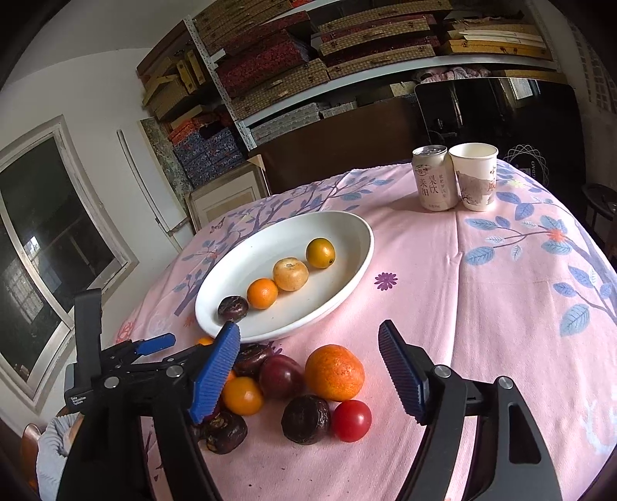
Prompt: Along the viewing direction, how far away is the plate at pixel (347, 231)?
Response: The plate at pixel (347, 231) sits about 13.1 inches away.

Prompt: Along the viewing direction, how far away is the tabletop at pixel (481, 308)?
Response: The tabletop at pixel (481, 308) sits about 6.6 inches away.

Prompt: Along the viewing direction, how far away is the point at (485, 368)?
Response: The point at (485, 368) sits about 5.1 inches away.

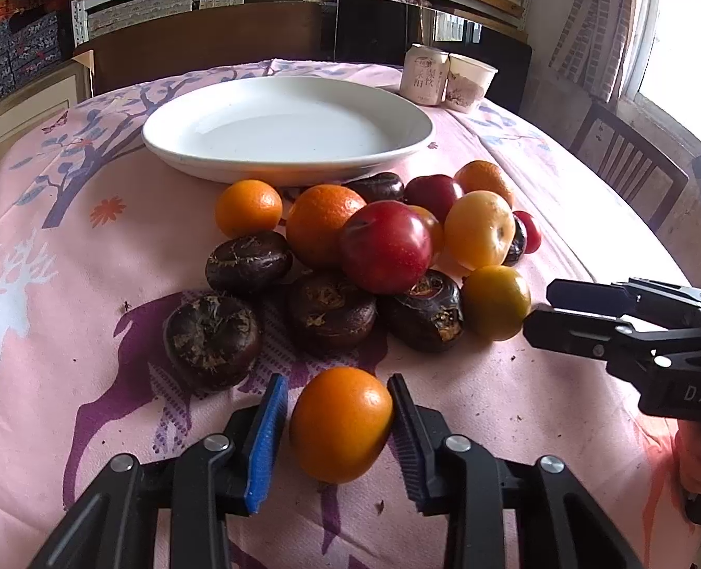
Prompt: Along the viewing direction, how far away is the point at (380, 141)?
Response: The point at (380, 141) sits about 10.8 inches away.

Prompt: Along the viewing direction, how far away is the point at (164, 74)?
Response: The point at (164, 74) sits about 31.1 inches away.

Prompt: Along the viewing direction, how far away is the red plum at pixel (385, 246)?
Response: The red plum at pixel (385, 246) sits about 4.7 inches away.

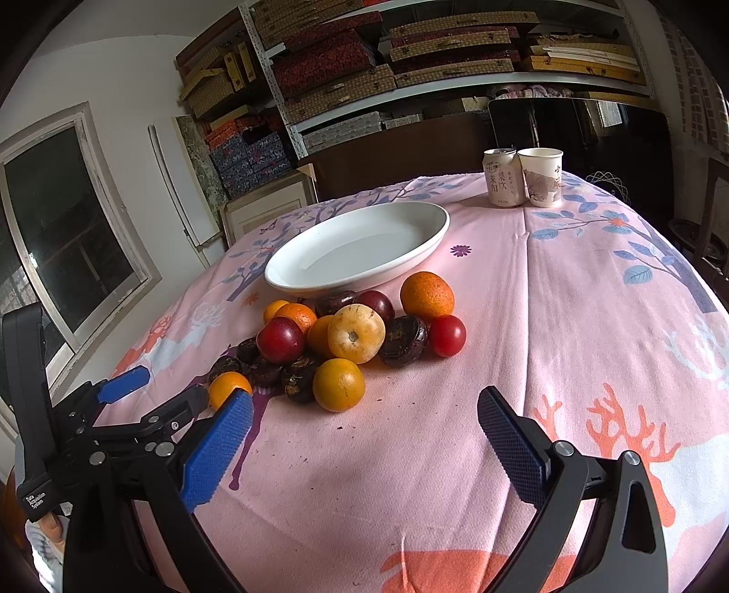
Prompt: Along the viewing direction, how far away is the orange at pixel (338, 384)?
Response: The orange at pixel (338, 384) sits about 7.1 inches away.

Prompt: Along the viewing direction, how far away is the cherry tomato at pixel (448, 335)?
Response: The cherry tomato at pixel (448, 335) sits about 7.6 inches away.

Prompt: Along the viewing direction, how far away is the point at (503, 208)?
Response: The point at (503, 208) sits about 15.2 inches away.

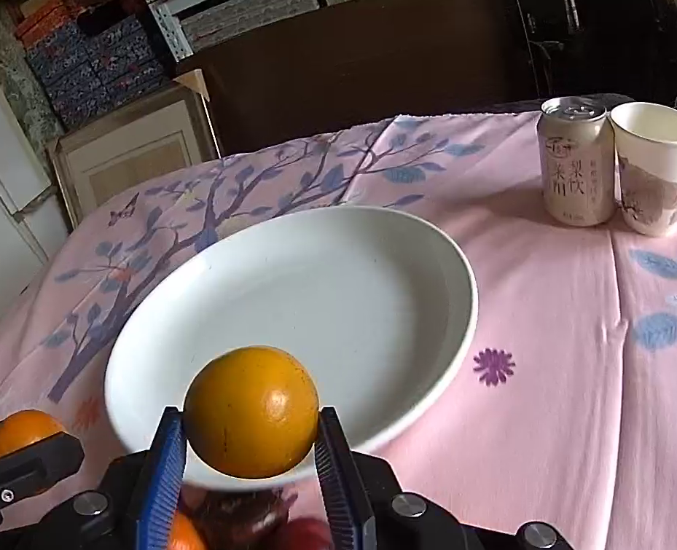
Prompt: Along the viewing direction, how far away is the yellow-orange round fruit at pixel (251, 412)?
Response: The yellow-orange round fruit at pixel (251, 412) sits about 4.4 inches away.

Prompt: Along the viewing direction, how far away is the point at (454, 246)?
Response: The point at (454, 246) sits about 11.6 inches away.

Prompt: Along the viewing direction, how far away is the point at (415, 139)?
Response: The point at (415, 139) sits about 20.3 inches away.

